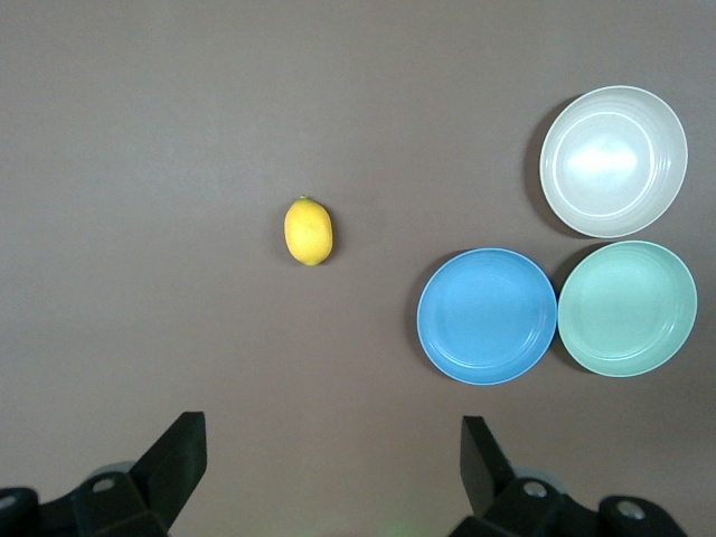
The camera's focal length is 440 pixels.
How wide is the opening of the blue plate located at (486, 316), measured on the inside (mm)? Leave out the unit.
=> 186
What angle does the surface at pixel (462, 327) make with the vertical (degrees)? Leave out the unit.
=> 89
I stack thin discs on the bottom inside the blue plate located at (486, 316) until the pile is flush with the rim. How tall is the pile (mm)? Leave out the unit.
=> 15
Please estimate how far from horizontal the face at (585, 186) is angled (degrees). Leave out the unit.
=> 1
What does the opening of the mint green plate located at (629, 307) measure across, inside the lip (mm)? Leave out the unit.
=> 184
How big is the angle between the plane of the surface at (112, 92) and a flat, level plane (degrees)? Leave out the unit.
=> 0
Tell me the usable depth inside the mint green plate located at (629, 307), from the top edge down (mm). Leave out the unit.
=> 14
